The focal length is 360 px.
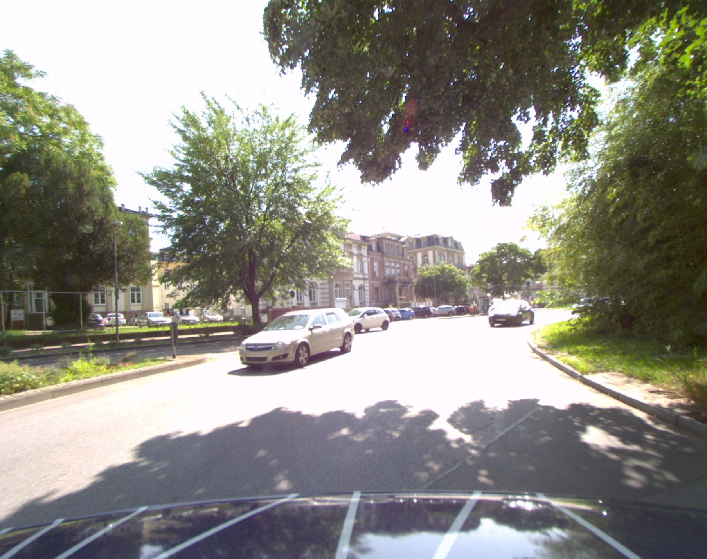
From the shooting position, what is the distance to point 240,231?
2178 centimetres

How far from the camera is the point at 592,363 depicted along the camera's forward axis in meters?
7.25

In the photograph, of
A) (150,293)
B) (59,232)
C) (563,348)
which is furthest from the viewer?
(150,293)

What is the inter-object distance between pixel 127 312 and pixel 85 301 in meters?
20.0

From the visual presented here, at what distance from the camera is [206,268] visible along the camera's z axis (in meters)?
22.7

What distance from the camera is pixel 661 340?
861 centimetres

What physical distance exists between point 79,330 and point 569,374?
28.4 metres

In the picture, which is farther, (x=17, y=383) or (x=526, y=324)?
(x=526, y=324)

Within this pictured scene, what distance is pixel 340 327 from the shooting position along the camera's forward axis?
11.3 m

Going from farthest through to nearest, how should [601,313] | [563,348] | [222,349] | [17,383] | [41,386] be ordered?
[222,349] > [601,313] > [563,348] > [41,386] > [17,383]

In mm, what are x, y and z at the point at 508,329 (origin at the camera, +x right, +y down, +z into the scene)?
(8541, 2790, 19243)

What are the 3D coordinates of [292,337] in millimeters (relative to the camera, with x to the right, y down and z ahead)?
(-1609, 1571, 9335)

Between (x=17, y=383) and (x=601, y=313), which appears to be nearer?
(x=17, y=383)

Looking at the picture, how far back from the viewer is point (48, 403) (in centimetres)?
657

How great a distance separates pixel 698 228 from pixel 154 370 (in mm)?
13627

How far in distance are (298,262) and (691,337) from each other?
57.5 ft

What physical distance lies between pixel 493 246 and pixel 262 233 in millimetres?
39328

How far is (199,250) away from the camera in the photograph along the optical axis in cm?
2430

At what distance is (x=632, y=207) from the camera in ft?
31.8

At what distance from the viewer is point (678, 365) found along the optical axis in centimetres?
637

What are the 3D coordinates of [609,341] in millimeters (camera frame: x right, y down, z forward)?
(7460, 1840, 10131)

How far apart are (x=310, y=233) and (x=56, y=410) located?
59.2 ft

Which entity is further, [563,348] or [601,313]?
[601,313]
